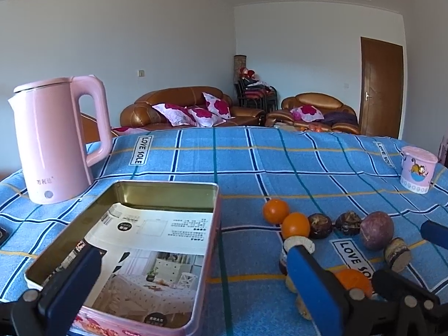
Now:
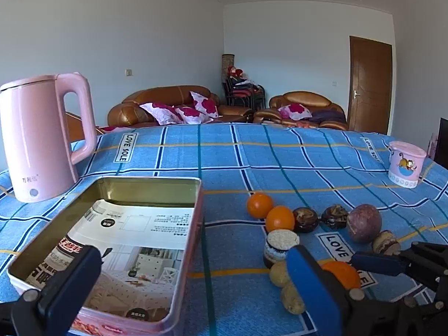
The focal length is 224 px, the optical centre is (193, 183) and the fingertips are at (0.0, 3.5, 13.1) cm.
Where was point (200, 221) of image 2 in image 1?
[217, 226]
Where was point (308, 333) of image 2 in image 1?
out of view
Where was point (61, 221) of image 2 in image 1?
[78, 225]
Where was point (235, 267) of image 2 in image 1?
[252, 273]
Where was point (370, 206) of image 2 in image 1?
[383, 213]
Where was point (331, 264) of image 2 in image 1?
[342, 270]
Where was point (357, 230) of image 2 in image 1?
[370, 237]
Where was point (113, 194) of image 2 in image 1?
[129, 198]
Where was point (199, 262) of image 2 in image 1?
[216, 267]
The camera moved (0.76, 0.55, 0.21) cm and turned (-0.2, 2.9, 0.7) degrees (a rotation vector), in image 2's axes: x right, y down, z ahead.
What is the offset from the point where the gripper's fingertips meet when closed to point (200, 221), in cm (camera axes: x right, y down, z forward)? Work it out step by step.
Match in image 1: (217, 226)
Lens distortion: small
Corrected for the turn = (217, 226) rotated by (0.2, -2.9, -0.7) degrees = (206, 225)
Shift in x = 206 - 200 = 6 px, too small to triangulate
Estimated depth ~ 24.2 cm
Right of the camera = (x - centre x) * depth / focal length = (200 - 193) * 24.2 / 224 = 0.8 cm
Down from the camera = (y - centre y) * depth / focal length = (221 - 183) * 24.2 / 224 = 4.1 cm
Offset = (right, down, depth) - fingertips = (0.8, 4.1, 24.2) - (0.0, 3.5, 13.1) = (0.8, 0.6, 11.1) cm
Is that point where the fingertips would close? no
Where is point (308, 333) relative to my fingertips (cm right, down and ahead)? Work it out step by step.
Match in image 1: out of view, so can't triangulate
Estimated depth ~ 12.7 cm
Right of the camera ~ 8.9 cm
Down from the camera ~ 11.6 cm
Offset = (right, down, depth) - fingertips = (8.9, 11.6, 12.7) - (0.0, 3.5, 13.1) = (8.9, 8.1, -0.4) cm
Is that point where the fingertips would close? no
